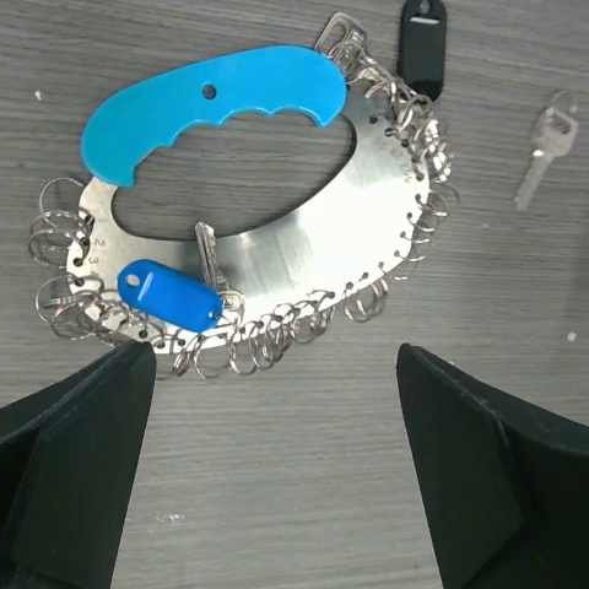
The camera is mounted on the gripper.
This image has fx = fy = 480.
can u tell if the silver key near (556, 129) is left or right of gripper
right

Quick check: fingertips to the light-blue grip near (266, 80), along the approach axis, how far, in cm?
about 12.1 cm

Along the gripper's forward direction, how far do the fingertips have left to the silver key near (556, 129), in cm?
about 14.3 cm

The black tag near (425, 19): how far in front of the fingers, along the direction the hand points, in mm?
about 155 mm

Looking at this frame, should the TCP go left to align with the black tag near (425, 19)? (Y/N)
N

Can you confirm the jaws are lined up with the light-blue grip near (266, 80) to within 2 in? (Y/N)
Y

